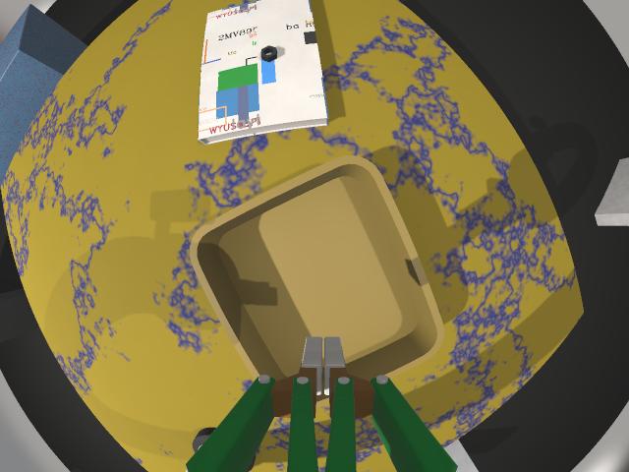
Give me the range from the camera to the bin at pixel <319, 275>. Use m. Its depth is about 0.246 m.
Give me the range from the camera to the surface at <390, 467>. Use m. Its depth is about 0.255 m.
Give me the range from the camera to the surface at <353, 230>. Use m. Its depth is about 0.243 m.
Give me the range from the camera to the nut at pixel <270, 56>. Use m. Its depth is about 0.215 m.
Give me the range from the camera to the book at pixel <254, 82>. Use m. Its depth is about 0.225 m.
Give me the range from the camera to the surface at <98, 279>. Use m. Its depth is about 0.256 m.
